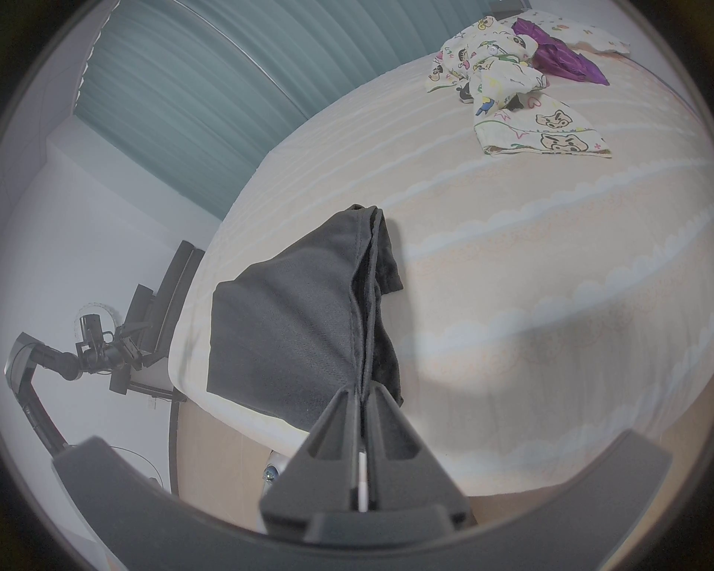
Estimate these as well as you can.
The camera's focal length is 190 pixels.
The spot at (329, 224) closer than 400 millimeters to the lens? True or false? true
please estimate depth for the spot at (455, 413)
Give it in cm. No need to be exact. 9 centimeters
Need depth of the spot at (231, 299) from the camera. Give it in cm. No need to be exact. 22 centimeters
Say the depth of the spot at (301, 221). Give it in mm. 287 millimeters
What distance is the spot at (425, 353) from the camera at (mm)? 114 millimeters
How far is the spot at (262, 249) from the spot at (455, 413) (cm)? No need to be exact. 36 centimeters
